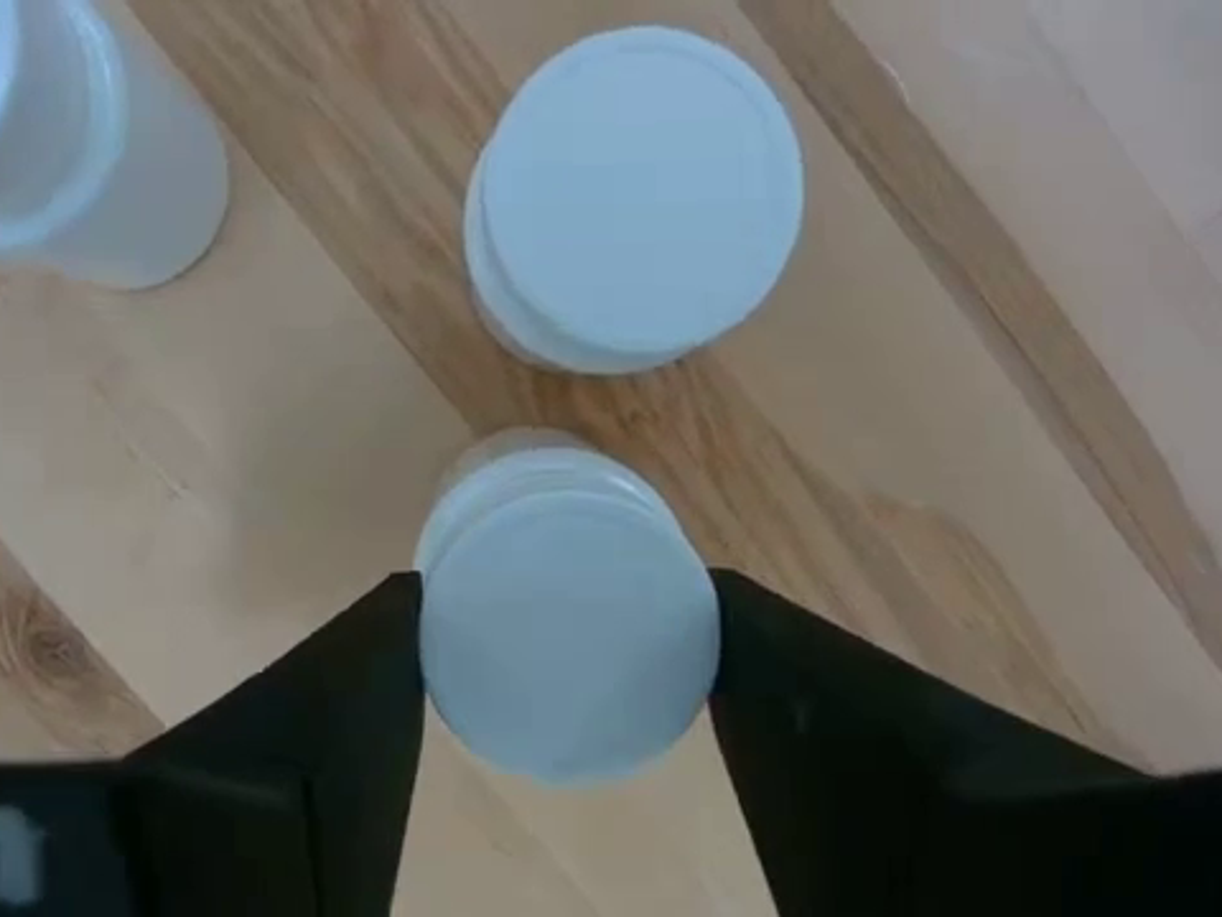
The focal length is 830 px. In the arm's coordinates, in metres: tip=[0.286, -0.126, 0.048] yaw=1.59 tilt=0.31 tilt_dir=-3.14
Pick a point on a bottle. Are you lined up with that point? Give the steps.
Bottle: pixel (568, 625)
Going straight down, the gripper lands at: (573, 609)
Error right in the picture ~ -0.002 m
Error up in the picture ~ 0.002 m
Picture right, in the arm's axes = (cos(yaw), sin(yaw)) = (cos(1.59), sin(1.59)) = (-0.019, 1.000)
Picture up, in the arm's axes = (-sin(yaw), cos(yaw)) = (-1.000, -0.019)
Move = error right * picture right + error up * picture up = -0.002 * (-0.019, 1.000) + 0.002 * (-1.000, -0.019) = (-0.002, -0.002) m
Goal = tip + move = (0.286, -0.126) + (-0.002, -0.002) = (0.284, -0.128) m
Length of the move = sqrt((-0.002)**2 + (-0.002)**2) = 0.003 m
Lined up (within 0.02 m)? 0.003 < 0.02, so yes
